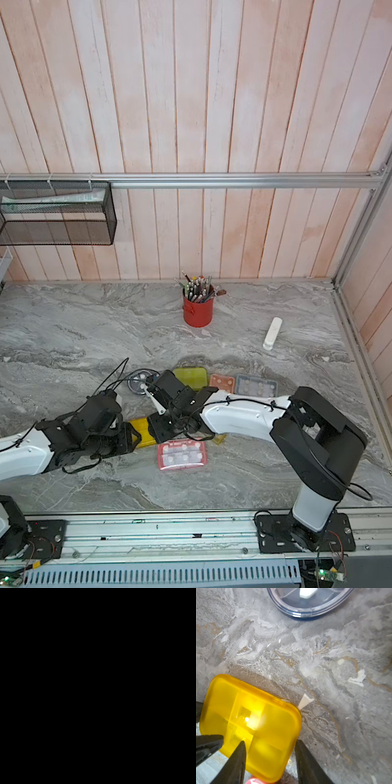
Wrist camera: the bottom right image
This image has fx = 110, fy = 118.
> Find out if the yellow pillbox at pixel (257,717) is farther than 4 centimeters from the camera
Yes.
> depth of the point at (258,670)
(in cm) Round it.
11 centimeters.
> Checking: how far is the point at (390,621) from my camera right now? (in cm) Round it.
10 centimeters.
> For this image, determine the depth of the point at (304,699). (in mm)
110 millimeters.
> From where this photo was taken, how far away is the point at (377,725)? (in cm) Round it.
11 centimeters.
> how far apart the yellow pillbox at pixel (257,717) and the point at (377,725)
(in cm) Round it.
10 centimeters.
